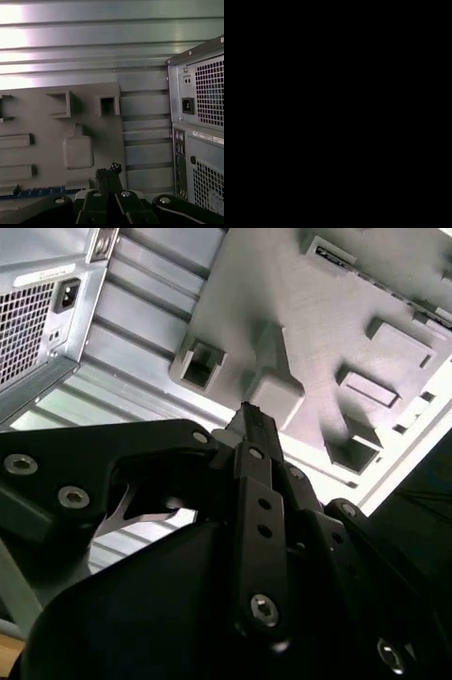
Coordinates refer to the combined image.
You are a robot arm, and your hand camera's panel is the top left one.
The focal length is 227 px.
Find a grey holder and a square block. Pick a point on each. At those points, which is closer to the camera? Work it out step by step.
Grey holder: pixel (42, 127), depth ≈ 35.1 cm
Square block: pixel (78, 152), depth ≈ 21.6 cm
Comparison: 21.6 < 35.1
Closer to the camera: square block
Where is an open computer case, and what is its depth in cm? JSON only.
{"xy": [219, 132], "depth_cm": 24.5}
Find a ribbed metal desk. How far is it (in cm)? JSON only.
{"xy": [83, 24], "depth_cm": 36.8}
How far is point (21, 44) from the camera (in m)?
0.362
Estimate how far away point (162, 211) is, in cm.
11.1
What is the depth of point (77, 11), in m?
0.368
